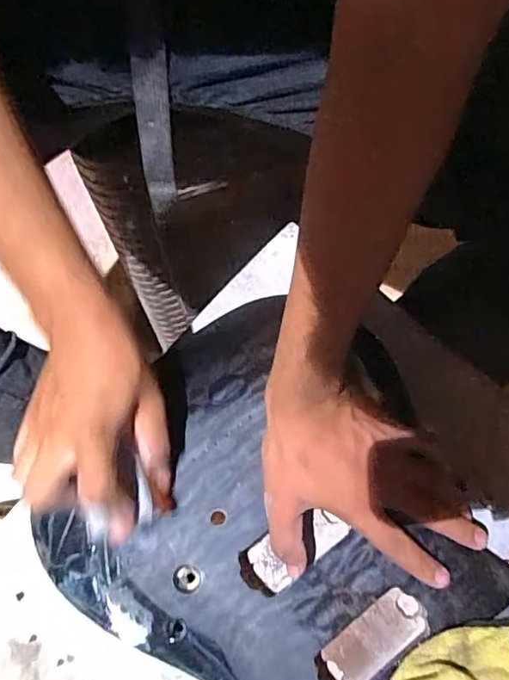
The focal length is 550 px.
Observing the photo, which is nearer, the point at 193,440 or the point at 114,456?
the point at 114,456

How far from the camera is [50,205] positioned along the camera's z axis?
369 mm

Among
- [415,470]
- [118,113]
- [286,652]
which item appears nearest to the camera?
[286,652]

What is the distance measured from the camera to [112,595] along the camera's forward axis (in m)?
0.389

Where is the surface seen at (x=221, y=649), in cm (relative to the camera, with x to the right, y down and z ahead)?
(-2.3, 21.7, 36.6)

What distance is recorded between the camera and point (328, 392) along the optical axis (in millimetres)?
371

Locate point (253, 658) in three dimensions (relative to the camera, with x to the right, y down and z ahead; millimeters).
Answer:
(-1, 221, 360)

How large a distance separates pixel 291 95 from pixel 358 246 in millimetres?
147

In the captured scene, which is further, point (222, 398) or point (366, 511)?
point (222, 398)

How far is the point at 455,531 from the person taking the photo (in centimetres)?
37.1

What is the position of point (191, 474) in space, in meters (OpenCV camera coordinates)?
(-0.047, 0.102, 0.409)

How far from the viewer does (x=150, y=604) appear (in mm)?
382

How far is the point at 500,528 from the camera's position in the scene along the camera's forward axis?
414 mm

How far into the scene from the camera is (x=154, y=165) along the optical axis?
46.3 centimetres

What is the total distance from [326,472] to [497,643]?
0.521ft

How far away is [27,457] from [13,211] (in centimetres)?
15.7

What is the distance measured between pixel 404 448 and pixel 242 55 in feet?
0.974

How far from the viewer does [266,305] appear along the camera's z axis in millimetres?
456

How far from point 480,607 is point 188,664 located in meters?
0.210

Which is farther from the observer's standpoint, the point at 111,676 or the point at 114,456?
the point at 111,676

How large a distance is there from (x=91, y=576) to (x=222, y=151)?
1.243 ft

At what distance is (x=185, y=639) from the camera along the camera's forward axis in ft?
1.219

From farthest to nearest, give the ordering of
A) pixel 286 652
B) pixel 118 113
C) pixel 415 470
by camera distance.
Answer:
1. pixel 118 113
2. pixel 415 470
3. pixel 286 652
